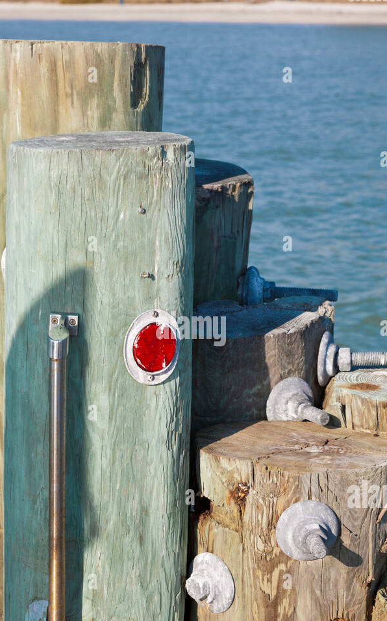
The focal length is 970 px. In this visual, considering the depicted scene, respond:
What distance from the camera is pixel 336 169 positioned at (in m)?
15.9

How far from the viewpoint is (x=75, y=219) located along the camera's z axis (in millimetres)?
2608

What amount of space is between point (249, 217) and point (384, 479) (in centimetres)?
125

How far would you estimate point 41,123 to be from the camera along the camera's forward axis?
3065mm

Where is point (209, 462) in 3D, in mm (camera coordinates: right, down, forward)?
(48, 457, 2916)

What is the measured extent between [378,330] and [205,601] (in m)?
6.30

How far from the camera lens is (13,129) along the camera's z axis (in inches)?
122

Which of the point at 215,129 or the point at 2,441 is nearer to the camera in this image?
the point at 2,441

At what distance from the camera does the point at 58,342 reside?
2.58 meters

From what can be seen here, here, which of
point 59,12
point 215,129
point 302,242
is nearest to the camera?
point 302,242

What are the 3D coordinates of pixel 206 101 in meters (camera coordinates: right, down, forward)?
(0.31, -5.19, 24.53)

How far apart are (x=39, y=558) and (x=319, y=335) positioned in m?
1.22

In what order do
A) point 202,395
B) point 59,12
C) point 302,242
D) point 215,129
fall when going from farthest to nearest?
point 59,12
point 215,129
point 302,242
point 202,395

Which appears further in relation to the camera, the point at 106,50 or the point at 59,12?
the point at 59,12

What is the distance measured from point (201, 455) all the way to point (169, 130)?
1689 centimetres

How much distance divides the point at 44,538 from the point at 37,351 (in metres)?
0.55

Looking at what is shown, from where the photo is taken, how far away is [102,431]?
2707 millimetres

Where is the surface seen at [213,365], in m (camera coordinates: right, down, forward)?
(0.07, 0.18, 3.18)

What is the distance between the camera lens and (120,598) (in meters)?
2.79

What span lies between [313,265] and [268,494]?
8108 mm

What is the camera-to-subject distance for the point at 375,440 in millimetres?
3059

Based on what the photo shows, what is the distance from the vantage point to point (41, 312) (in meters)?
2.68
